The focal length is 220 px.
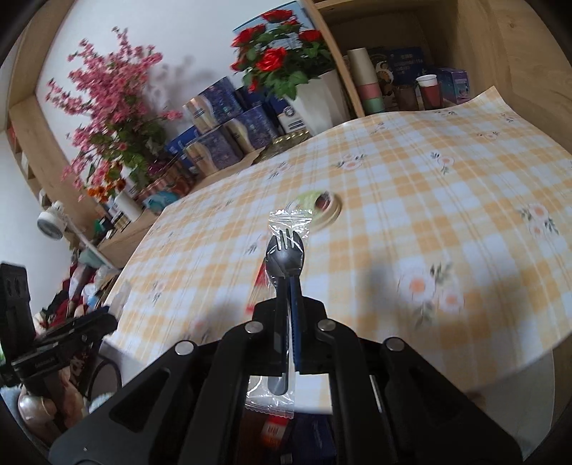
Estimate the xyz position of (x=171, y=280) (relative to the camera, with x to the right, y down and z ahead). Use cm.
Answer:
(-21.9, 9.8, 37.3)

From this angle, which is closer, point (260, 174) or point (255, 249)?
point (255, 249)

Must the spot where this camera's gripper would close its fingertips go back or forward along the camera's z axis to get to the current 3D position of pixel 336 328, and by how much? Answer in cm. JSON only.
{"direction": "back", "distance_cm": 5.3}

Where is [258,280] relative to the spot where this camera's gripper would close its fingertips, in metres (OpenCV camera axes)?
(-0.037, 0.030, 0.150)

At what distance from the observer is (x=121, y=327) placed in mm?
337

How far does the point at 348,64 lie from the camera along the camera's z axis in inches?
17.10

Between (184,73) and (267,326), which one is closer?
(267,326)

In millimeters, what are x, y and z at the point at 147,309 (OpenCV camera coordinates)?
(-265, 153, 341)

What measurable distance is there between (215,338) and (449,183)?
0.37m

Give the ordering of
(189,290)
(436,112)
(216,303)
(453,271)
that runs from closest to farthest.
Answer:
(453,271), (216,303), (189,290), (436,112)

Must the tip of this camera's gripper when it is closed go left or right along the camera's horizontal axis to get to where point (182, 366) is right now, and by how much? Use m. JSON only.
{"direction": "left", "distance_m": 0.035}

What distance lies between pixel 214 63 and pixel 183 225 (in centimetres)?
74.0

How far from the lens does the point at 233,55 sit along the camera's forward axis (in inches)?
27.36

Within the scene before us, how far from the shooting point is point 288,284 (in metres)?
0.12

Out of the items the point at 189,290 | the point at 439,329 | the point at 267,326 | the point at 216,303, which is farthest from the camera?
the point at 189,290

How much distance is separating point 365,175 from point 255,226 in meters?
0.21

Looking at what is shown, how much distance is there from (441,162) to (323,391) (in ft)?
1.16

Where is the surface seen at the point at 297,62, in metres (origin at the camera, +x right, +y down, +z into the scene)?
(0.027, -0.399, 0.418)

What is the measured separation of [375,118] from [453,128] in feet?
0.70

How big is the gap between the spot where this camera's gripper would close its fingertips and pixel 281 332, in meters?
0.05

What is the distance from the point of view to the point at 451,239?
0.19 m

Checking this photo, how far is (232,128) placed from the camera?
782mm

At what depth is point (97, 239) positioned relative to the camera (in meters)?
1.37

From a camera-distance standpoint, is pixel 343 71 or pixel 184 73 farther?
pixel 184 73

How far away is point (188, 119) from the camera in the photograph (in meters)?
0.93

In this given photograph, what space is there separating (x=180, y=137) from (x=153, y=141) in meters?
0.23

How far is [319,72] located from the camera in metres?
0.45
